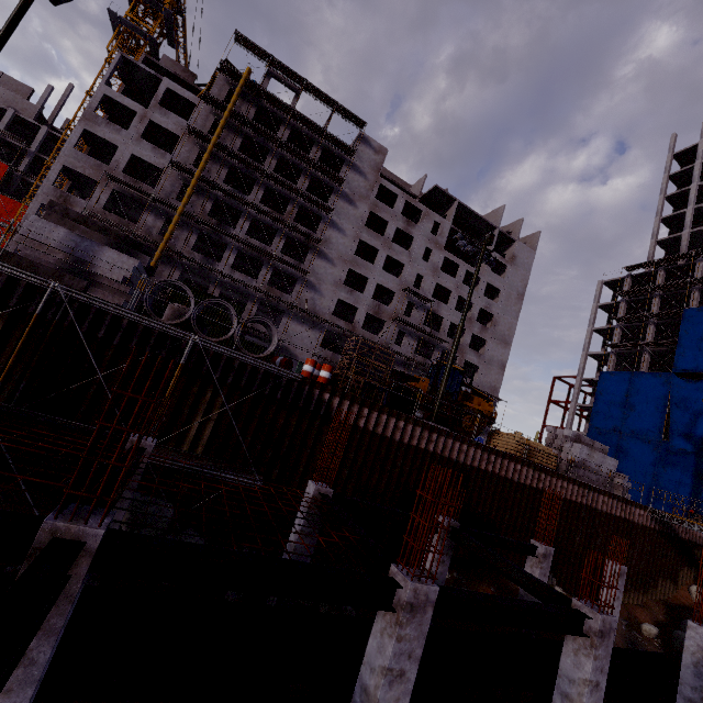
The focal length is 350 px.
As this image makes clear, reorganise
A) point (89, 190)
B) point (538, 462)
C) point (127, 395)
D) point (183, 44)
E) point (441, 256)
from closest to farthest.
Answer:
point (127, 395), point (538, 462), point (89, 190), point (441, 256), point (183, 44)

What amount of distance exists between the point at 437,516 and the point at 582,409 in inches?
2233

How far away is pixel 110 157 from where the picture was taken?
36719 mm

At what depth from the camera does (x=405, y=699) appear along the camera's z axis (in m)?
5.50

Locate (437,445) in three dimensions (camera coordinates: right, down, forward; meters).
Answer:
(4.27, 4.65, 17.41)

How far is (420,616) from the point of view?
566 cm

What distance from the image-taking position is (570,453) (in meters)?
22.9

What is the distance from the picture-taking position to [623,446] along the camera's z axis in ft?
138

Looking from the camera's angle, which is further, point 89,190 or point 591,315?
point 591,315

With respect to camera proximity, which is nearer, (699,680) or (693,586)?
(699,680)

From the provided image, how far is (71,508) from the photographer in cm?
429

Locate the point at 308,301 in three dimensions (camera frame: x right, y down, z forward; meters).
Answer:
(-4.91, -5.66, 39.78)

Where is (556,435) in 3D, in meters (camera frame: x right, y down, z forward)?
(14.18, 5.82, 24.33)

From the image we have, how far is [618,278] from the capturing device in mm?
52562

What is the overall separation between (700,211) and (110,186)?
248 ft

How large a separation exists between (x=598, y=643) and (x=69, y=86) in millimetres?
88270

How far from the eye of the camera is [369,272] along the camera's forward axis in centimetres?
4303

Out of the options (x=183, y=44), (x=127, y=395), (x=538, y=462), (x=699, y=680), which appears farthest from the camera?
(x=183, y=44)

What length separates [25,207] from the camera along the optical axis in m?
47.5

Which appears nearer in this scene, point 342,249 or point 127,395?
point 127,395

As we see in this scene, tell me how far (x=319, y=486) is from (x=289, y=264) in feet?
100

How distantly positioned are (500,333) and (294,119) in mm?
38390

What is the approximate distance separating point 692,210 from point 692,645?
64.2m
